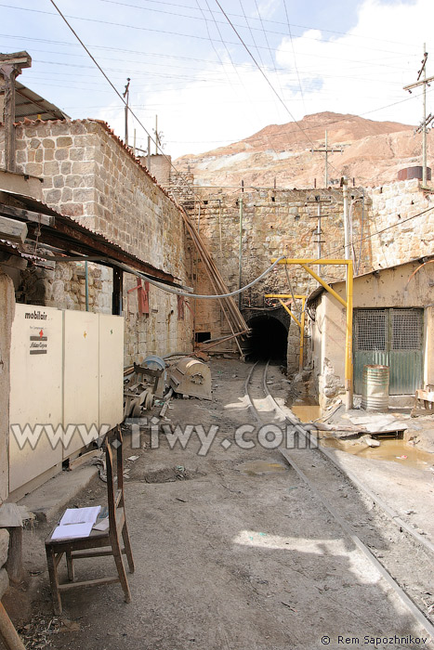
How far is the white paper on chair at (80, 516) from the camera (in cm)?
321.3
